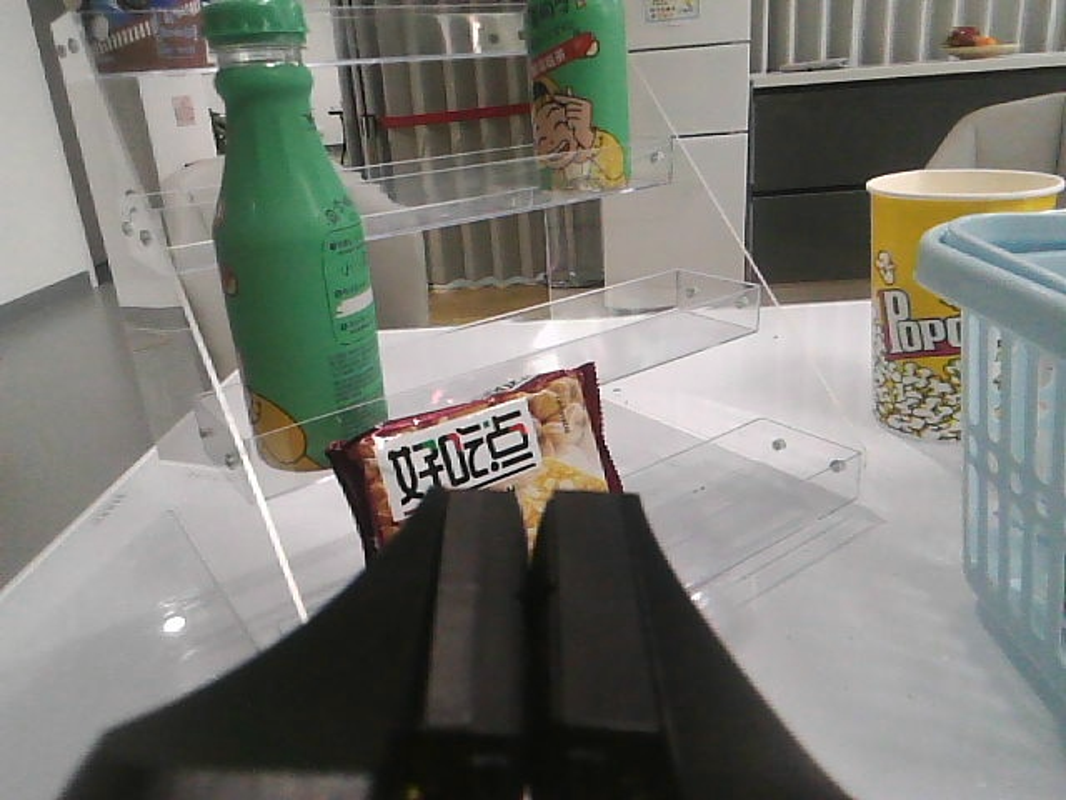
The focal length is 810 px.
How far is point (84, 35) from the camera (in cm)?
42.5
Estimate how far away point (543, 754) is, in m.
0.070
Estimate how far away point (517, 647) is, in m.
0.081
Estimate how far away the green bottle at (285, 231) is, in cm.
35.0
